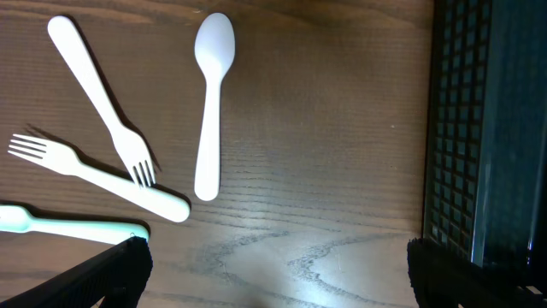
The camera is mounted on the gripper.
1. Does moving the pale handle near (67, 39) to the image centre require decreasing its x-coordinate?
no
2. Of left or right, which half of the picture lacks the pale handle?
right
